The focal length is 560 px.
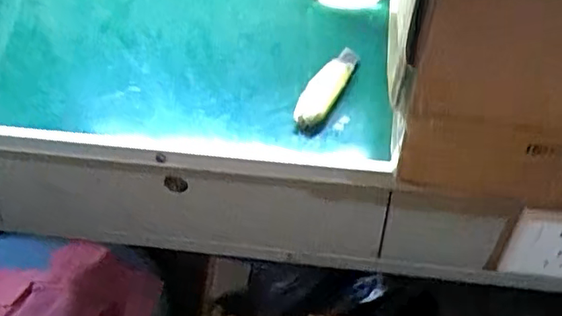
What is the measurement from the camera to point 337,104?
1.498 feet

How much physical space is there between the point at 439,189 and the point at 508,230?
11.1cm

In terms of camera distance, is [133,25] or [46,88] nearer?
[46,88]

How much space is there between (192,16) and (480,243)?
1.205ft

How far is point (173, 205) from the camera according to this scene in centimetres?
51.5

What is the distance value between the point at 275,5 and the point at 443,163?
29.0 cm

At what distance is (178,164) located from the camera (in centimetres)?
43.5

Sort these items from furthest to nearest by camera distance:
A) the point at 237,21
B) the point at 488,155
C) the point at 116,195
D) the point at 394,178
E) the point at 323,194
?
the point at 237,21 → the point at 116,195 → the point at 323,194 → the point at 394,178 → the point at 488,155

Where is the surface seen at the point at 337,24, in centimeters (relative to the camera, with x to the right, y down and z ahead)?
(5.6, -13.3, 55.4)

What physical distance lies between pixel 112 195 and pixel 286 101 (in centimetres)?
19.1

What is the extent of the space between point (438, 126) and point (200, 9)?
0.349 m

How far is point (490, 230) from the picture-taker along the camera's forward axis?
474 millimetres

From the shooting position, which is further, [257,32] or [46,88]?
[257,32]

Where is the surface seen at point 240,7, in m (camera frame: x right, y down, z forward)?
(-0.044, -0.163, 0.601)

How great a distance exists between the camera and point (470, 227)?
47.3 centimetres

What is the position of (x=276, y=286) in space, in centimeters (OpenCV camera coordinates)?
(-0.7, 19.8, 85.4)

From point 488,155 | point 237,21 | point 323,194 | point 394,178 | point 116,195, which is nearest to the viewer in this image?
point 488,155

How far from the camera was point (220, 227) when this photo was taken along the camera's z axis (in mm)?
527

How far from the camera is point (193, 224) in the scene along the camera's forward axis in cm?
52.9

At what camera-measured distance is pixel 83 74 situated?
0.511m

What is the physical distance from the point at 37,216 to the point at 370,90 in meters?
0.346

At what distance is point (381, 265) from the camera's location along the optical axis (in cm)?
52.9
